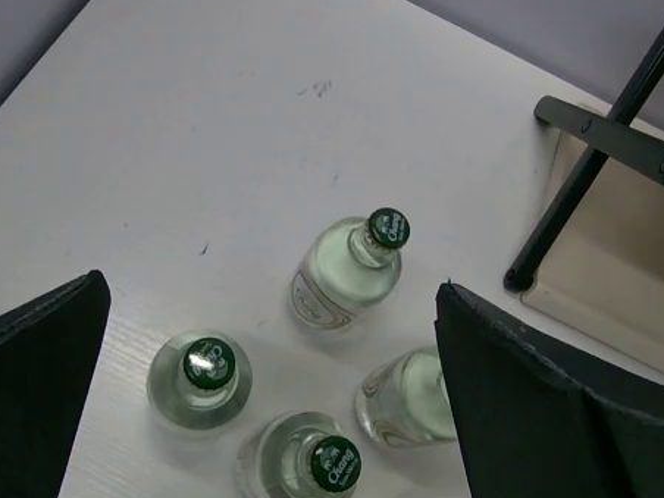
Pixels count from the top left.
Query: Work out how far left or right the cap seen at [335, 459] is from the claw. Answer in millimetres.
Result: 27 mm right
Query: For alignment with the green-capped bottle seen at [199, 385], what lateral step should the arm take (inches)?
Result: 1.7 in left
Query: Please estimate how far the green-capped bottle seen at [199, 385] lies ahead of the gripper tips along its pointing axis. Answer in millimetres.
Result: 41 mm
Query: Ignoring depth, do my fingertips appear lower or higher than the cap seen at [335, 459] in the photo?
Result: higher
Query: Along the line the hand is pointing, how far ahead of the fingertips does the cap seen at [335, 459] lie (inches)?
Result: 0.5 in
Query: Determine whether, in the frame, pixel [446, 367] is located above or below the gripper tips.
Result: below
